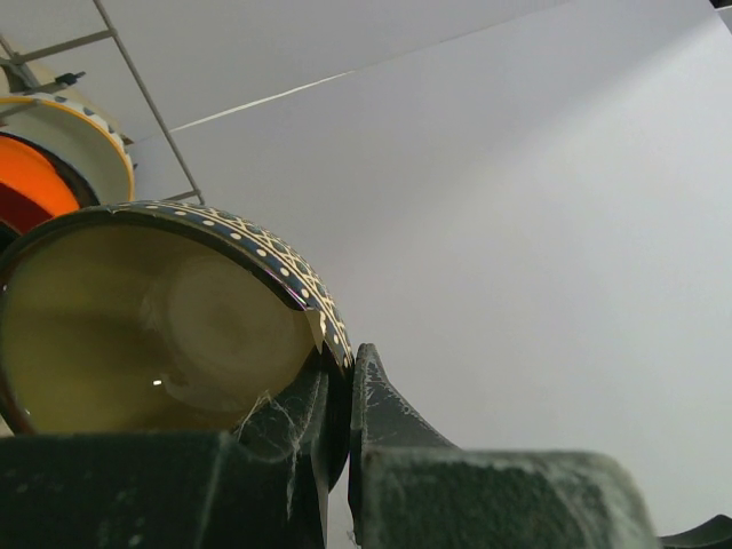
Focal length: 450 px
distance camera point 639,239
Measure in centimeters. around 61.8 cm
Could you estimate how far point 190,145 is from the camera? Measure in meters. around 0.707 m
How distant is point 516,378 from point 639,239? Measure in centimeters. around 26.2 cm
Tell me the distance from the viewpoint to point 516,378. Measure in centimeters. around 59.6 cm
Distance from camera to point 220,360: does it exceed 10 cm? yes
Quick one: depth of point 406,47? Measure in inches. around 27.2 in
